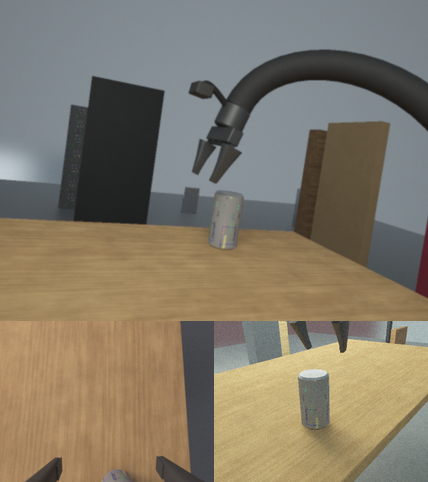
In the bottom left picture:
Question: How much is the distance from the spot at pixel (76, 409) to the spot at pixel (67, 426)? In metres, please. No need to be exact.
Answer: 0.04 metres.

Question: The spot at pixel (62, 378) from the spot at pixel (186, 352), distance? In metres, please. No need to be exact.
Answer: 1.03 metres.

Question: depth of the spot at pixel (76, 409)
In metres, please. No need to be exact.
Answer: 0.31 metres.

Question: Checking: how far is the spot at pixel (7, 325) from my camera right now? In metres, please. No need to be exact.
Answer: 0.32 metres.

